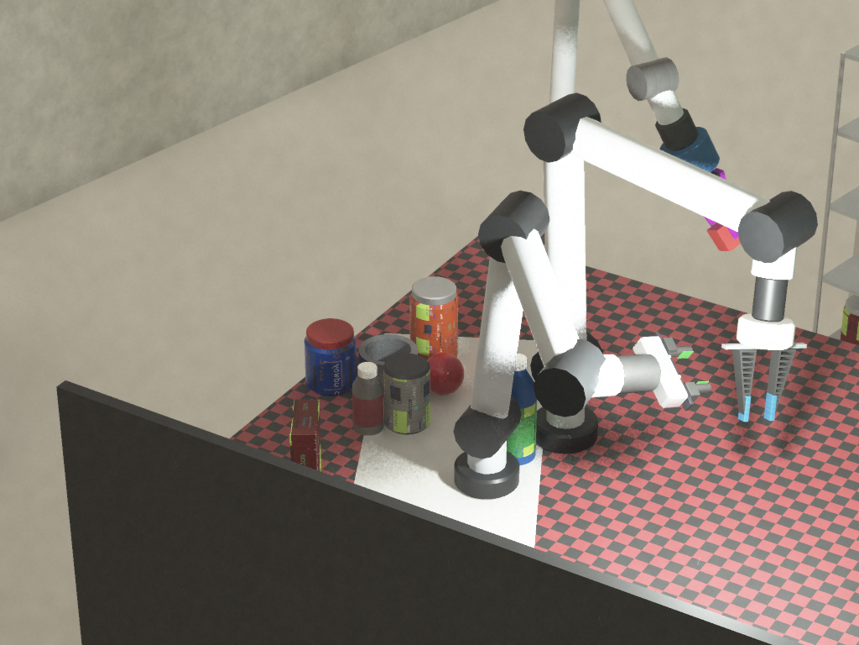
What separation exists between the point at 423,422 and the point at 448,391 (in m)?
0.098

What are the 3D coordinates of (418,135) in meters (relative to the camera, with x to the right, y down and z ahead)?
(-0.031, -0.518, 6.370)

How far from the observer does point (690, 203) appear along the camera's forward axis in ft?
10.772

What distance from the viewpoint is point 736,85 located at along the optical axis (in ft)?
21.827

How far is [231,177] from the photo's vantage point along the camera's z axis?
20.186 ft

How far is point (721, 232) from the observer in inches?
139.47

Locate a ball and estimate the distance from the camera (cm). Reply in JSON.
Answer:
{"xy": [445, 374], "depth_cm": 368.1}

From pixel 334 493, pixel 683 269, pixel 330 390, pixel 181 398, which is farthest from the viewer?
pixel 683 269

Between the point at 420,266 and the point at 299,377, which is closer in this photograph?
the point at 299,377

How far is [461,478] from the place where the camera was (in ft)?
11.396

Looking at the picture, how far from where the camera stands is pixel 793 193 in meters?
3.272

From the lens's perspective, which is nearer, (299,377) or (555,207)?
(555,207)

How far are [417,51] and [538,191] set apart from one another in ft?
3.117

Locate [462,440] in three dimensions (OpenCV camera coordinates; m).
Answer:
(0.050, 0.177, 3.442)

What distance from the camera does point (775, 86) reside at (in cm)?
664.8

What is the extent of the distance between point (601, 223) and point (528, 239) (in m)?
2.733

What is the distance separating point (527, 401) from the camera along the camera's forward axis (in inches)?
137.63

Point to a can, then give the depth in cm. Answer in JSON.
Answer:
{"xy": [407, 393], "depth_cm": 358.2}

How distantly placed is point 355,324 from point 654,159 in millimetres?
2274
